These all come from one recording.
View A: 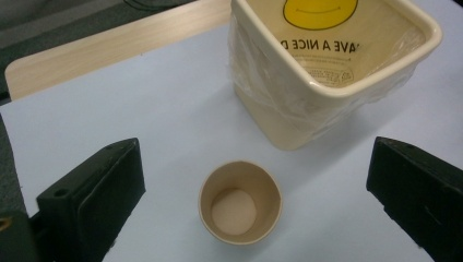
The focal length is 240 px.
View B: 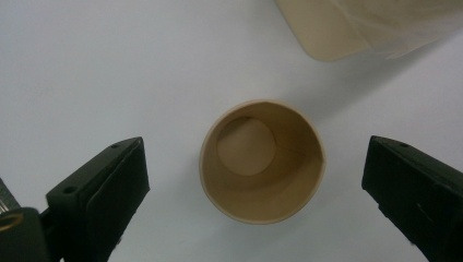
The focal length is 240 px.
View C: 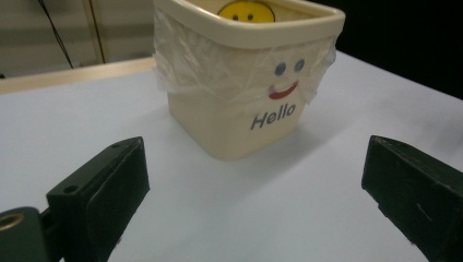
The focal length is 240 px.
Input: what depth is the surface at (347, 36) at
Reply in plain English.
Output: It's about 109 cm away.
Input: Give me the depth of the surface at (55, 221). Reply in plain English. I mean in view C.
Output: Roughly 6 cm from the viewpoint.
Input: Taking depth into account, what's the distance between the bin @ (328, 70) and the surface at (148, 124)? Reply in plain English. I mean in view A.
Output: My estimate is 26 cm.
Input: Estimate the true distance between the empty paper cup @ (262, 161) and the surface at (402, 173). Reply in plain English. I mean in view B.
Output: They're about 14 cm apart.
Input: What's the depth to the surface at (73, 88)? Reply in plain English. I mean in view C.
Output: 34 cm or so.
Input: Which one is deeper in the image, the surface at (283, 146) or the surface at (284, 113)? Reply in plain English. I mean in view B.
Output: The surface at (283, 146) sits farther back.
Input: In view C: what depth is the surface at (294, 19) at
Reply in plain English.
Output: Its depth is about 29 cm.
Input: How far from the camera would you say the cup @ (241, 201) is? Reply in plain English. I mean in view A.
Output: 28 cm or so.
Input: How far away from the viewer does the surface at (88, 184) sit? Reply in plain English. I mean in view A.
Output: Its depth is about 6 cm.
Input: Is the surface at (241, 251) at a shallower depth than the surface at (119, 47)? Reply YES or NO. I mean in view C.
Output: YES
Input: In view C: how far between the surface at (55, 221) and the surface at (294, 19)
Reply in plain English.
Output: 31 cm or so.
